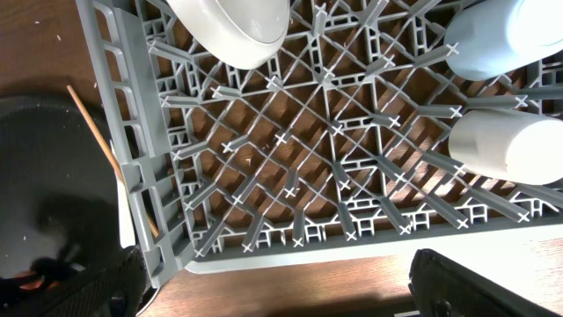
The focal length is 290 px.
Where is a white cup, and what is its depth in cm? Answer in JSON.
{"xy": [514, 145], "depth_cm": 23.9}
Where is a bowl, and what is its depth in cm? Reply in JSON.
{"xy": [233, 26], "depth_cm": 20.0}
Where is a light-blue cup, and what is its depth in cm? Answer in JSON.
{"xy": [510, 36], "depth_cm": 22.5}
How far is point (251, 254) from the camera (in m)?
0.372
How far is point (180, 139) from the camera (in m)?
0.364
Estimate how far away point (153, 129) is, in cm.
33.7
